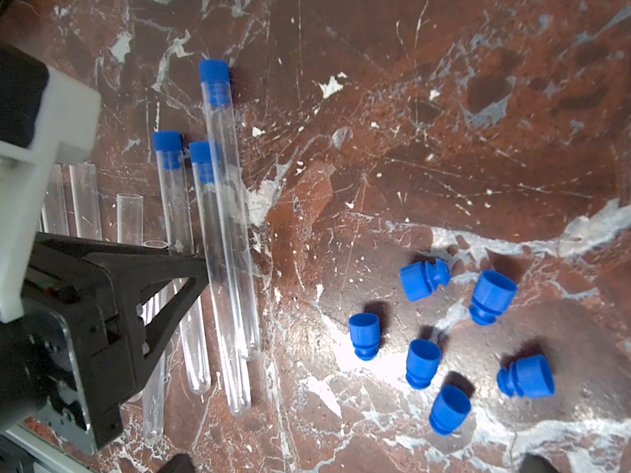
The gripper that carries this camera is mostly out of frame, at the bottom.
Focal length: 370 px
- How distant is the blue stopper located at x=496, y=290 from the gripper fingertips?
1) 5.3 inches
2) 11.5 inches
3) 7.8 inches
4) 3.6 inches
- 4
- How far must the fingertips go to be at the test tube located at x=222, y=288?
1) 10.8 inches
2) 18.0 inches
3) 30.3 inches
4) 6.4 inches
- 4
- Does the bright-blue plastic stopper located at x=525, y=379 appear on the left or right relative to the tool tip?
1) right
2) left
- 1
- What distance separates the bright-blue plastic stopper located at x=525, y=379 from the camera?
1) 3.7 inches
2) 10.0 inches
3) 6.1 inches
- 3
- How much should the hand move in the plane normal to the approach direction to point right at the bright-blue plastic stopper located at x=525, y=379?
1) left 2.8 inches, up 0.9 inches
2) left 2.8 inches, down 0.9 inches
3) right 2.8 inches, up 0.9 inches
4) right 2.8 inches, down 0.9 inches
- 4
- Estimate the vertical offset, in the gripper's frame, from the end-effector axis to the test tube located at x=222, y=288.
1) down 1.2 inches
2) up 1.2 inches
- 1
